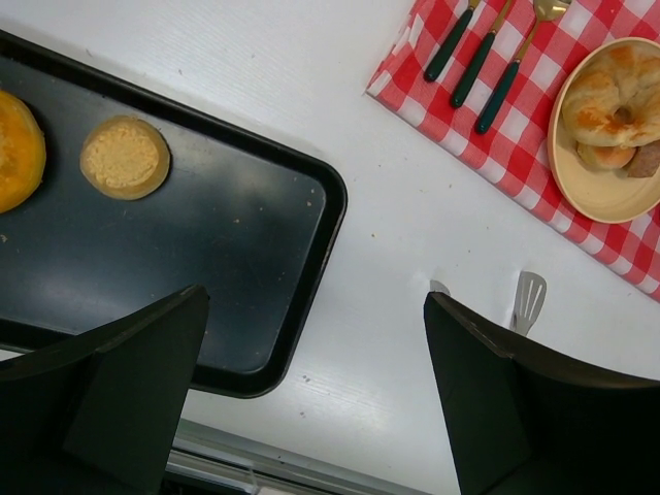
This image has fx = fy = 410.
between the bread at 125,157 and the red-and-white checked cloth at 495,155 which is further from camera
red-and-white checked cloth

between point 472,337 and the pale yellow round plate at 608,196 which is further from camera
pale yellow round plate at 608,196

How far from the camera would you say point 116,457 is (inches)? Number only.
3.5

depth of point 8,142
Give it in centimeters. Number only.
29.4

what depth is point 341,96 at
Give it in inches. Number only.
15.3

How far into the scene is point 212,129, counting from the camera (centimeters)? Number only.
35.3

